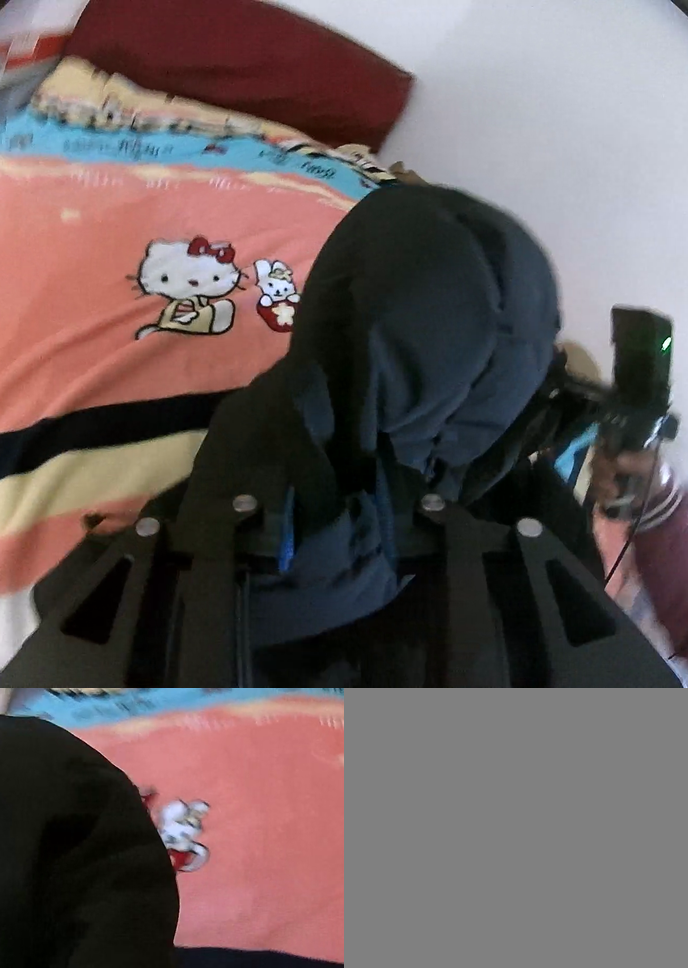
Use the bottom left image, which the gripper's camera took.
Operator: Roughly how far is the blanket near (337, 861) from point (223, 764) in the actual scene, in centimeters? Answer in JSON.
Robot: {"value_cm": 23.3}
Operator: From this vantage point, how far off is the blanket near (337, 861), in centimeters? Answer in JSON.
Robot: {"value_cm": 32.0}
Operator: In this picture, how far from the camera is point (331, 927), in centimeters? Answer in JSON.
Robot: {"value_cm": 26.4}
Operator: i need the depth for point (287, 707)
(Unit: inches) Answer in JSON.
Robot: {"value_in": 24.2}
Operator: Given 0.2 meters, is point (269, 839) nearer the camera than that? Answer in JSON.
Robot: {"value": false}
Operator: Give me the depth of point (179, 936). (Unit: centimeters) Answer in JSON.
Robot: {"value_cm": 28.6}
